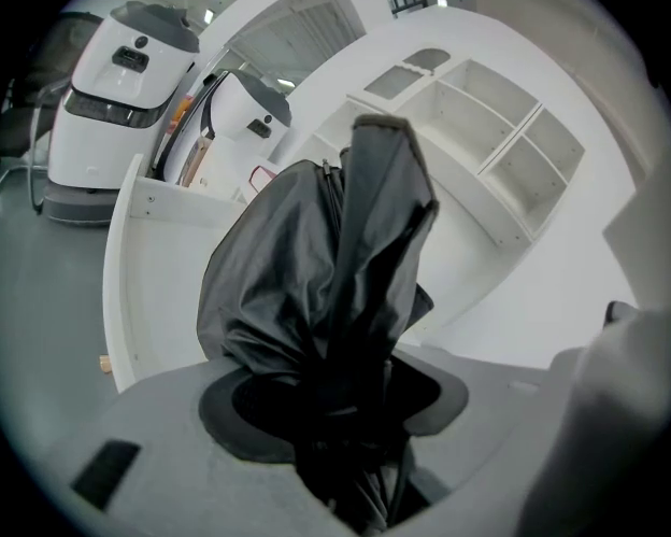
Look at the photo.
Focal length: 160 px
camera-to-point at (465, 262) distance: 616 millimetres
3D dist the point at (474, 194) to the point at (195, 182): 1083 millimetres
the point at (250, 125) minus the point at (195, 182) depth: 189 millimetres
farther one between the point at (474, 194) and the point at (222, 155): The point at (474, 194)
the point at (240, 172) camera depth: 344 millimetres
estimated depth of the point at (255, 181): 335 millimetres
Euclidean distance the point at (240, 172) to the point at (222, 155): 151 millimetres
